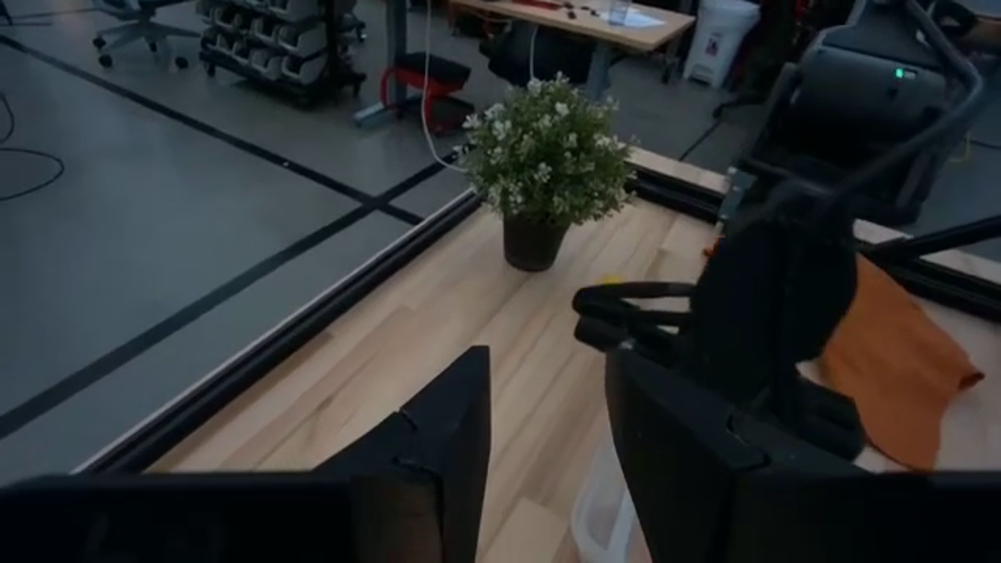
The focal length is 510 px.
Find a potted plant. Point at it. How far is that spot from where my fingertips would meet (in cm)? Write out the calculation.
Where the fingertips would meet: pixel (551, 374), depth ~ 11.0 cm
Potted plant: pixel (548, 166), depth ~ 49.3 cm
Ahead = object depth - fingertip depth = 49.3 - 11.0 = 38.3 cm
Right of the fingertips ~ 3.3 cm
Down from the fingertips ~ -13.5 cm
Distance = sqrt(ahead**2 + right**2 + down**2) = sqrt(38.3**2 + 3.3**2 + (-13.5)**2) = 40.7 cm
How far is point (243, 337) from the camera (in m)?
1.645
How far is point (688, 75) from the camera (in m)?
4.586
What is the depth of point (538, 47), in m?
2.589
